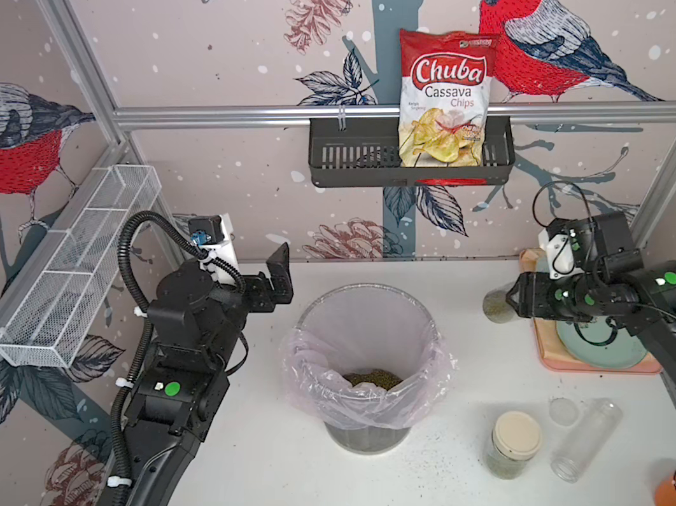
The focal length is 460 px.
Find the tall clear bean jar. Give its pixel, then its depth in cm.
(565, 466), 85.0 cm
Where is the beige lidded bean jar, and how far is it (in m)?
(517, 436), 0.771 m
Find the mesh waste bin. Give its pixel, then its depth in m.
(373, 439), 0.850 m
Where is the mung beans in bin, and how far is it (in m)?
(379, 377), 0.997 m
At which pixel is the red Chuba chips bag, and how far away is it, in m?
(441, 121), 0.890 m
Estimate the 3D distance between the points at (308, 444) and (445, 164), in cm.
61.2
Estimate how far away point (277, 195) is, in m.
1.140
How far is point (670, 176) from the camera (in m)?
1.067
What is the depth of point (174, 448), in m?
0.448
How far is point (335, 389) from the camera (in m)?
0.688
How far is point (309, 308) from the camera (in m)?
0.796
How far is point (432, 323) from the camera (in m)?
0.772
